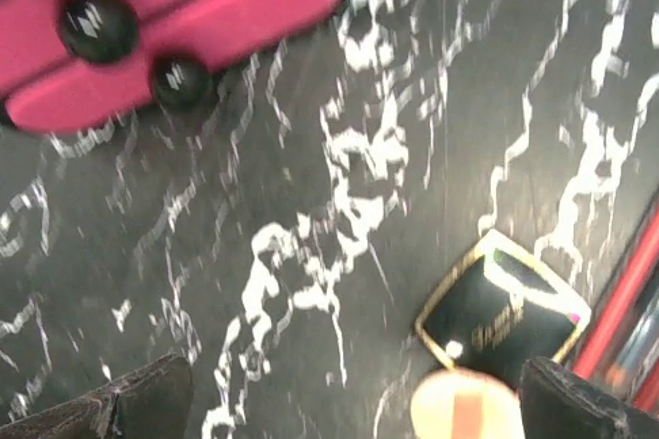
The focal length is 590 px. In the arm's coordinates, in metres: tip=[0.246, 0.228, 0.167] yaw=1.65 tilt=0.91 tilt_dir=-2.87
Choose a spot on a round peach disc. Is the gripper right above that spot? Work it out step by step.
Round peach disc: pixel (463, 408)
Going straight down, the gripper lands at: (427, 340)
Error right in the picture ~ 0.017 m
Error up in the picture ~ -0.030 m
Picture right, in the arm's axes = (cos(yaw), sin(yaw)) = (cos(1.65), sin(1.65)) = (-0.079, 0.997)
Picture up, in the arm's axes = (-sin(yaw), cos(yaw)) = (-0.997, -0.079)
Move = error right * picture right + error up * picture up = 0.017 * (-0.079, 0.997) + (-0.030) * (-0.997, -0.079) = (0.029, 0.019) m
Goal = tip + move = (0.246, 0.228) + (0.029, 0.019) = (0.275, 0.247) m
Distance to move = sqrt(0.029**2 + 0.019**2) = 0.035 m
Lined up (within 0.02 m)? 0.035 >= 0.02, so no
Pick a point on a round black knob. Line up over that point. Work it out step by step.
Round black knob: pixel (99, 19)
Going straight down, the gripper lands at: (427, 340)
Error right in the picture ~ -0.111 m
Error up in the picture ~ 0.123 m
Picture right, in the arm's axes = (cos(yaw), sin(yaw)) = (cos(1.65), sin(1.65)) = (-0.079, 0.997)
Picture up, in the arm's axes = (-sin(yaw), cos(yaw)) = (-0.997, -0.079)
Move = error right * picture right + error up * picture up = -0.111 * (-0.079, 0.997) + 0.123 * (-0.997, -0.079) = (-0.114, -0.120) m
Goal = tip + move = (0.246, 0.228) + (-0.114, -0.120) = (0.132, 0.108) m
Distance to move = sqrt((-0.114)**2 + (-0.120)**2) = 0.166 m
Already lined up (within 0.02 m)? 0.166 >= 0.02, so no
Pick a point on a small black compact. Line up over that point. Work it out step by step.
Small black compact: pixel (502, 315)
Going straight down, the gripper lands at: (427, 340)
Error right in the picture ~ 0.035 m
Error up in the picture ~ 0.011 m
Picture right, in the arm's axes = (cos(yaw), sin(yaw)) = (cos(1.65), sin(1.65)) = (-0.079, 0.997)
Picture up, in the arm's axes = (-sin(yaw), cos(yaw)) = (-0.997, -0.079)
Move = error right * picture right + error up * picture up = 0.035 * (-0.079, 0.997) + 0.011 * (-0.997, -0.079) = (-0.014, 0.034) m
Goal = tip + move = (0.246, 0.228) + (-0.014, 0.034) = (0.232, 0.262) m
Distance to move = sqrt((-0.014)**2 + 0.034**2) = 0.037 m
Already lined up (within 0.02 m)? 0.037 >= 0.02, so no
